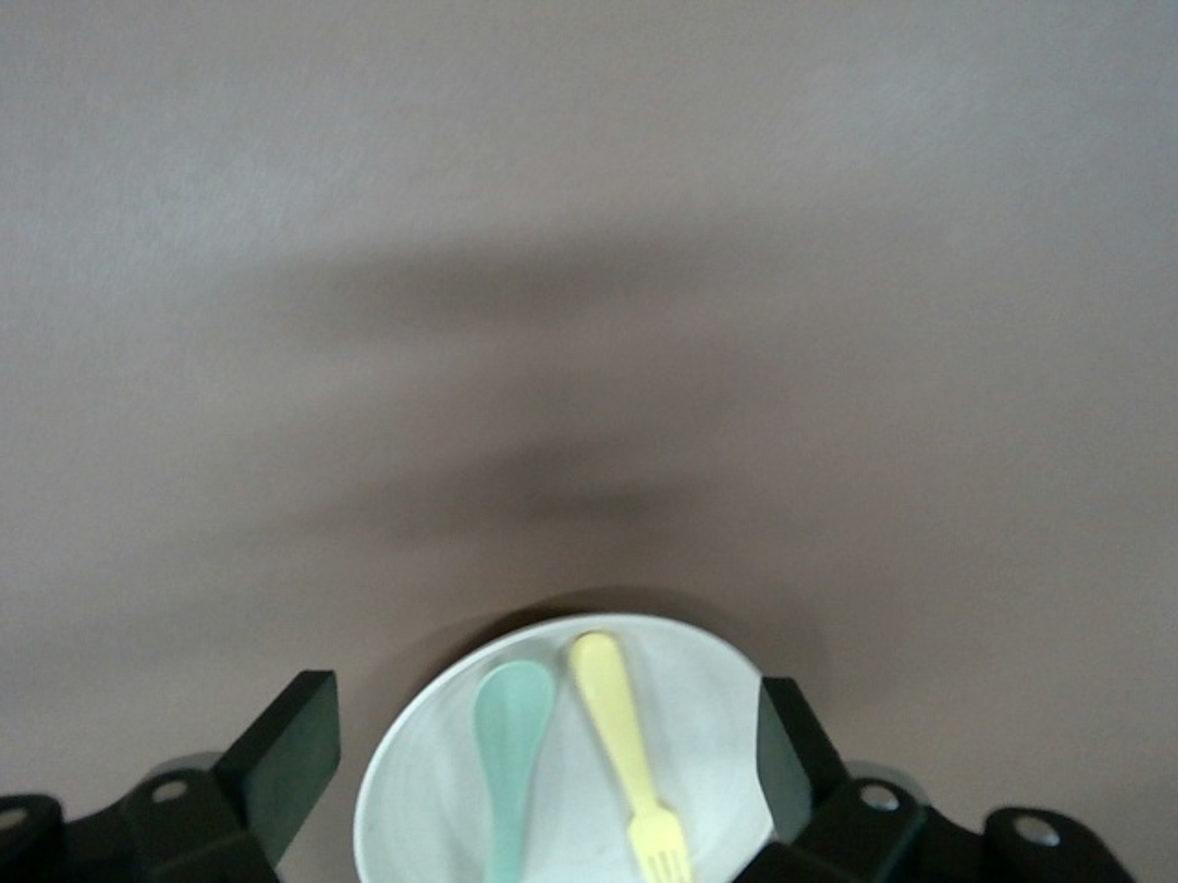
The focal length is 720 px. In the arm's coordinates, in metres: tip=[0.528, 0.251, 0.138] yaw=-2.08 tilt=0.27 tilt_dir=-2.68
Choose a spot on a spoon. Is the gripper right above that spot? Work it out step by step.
Spoon: pixel (512, 699)
Where the gripper would land: (492, 520)
Error right in the image ≈ 0.003 m
Error up in the image ≈ -0.083 m
Image right, in the arm's axes = (cos(yaw), sin(yaw)) = (cos(-2.08), sin(-2.08)) = (-0.487, -0.873)
Image up, in the arm's axes = (-sin(yaw), cos(yaw)) = (0.873, -0.487)
Move = error right × image right + error up × image up = 0.003 × (-0.487, -0.873) + (-0.083) × (0.873, -0.487) = (-0.074, 0.038) m
Goal = tip + move = (0.528, 0.251) + (-0.074, 0.038) = (0.454, 0.289) m
Length of the move = √((-0.074)² + 0.038²) = 0.083 m
Lined up (within 0.02 m)? 0.083 ≥ 0.02, so no
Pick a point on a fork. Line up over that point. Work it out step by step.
Fork: pixel (595, 653)
Where the gripper would land: (492, 520)
Error right in the image ≈ 0.041 m
Error up in the image ≈ -0.064 m
Image right, in the arm's axes = (cos(yaw), sin(yaw)) = (cos(-2.08), sin(-2.08)) = (-0.487, -0.873)
Image up, in the arm's axes = (-sin(yaw), cos(yaw)) = (0.873, -0.487)
Move = error right × image right + error up × image up = 0.041 × (-0.487, -0.873) + (-0.064) × (0.873, -0.487) = (-0.076, -0.005) m
Goal = tip + move = (0.528, 0.251) + (-0.076, -0.005) = (0.452, 0.246) m
Length of the move = √((-0.076)² + (-0.005)²) = 0.076 m
Lined up already (within 0.02 m)? 0.076 ≥ 0.02, so no
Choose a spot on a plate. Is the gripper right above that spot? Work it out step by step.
Plate: pixel (424, 810)
Where the gripper would land: (492, 520)
Error right in the image ≈ -0.039 m
Error up in the image ≈ -0.137 m
Image right, in the arm's axes = (cos(yaw), sin(yaw)) = (cos(-2.08), sin(-2.08)) = (-0.487, -0.873)
Image up, in the arm's axes = (-sin(yaw), cos(yaw)) = (0.873, -0.487)
Move = error right × image right + error up × image up = -0.039 × (-0.487, -0.873) + (-0.137) × (0.873, -0.487) = (-0.101, 0.101) m
Goal = tip + move = (0.528, 0.251) + (-0.101, 0.101) = (0.427, 0.352) m
Length of the move = √((-0.101)² + 0.101²) = 0.143 m
Lined up (within 0.02 m)? 0.143 ≥ 0.02, so no
